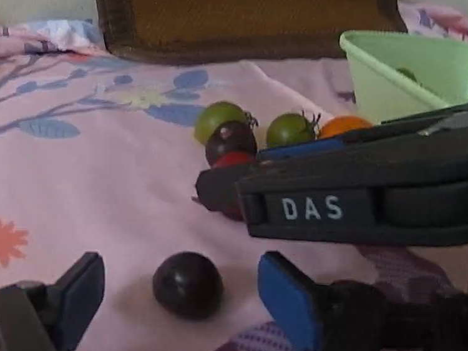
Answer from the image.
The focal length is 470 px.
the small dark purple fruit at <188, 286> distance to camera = 15.0 cm
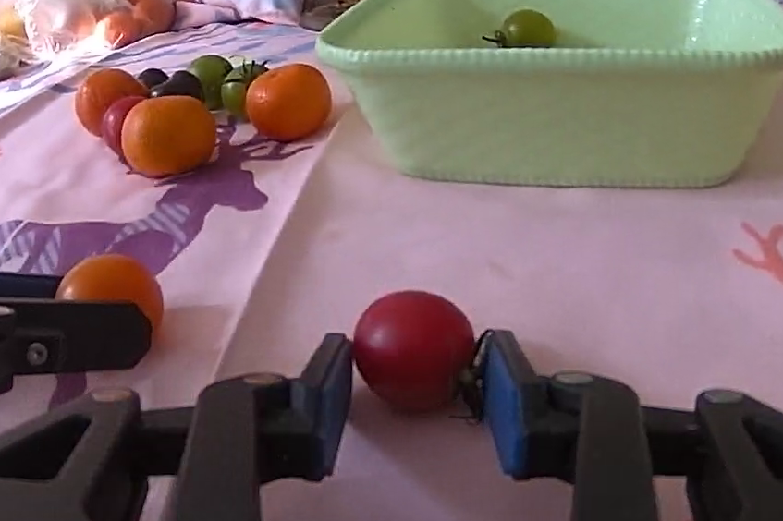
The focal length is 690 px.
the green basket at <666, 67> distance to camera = 18.3 cm
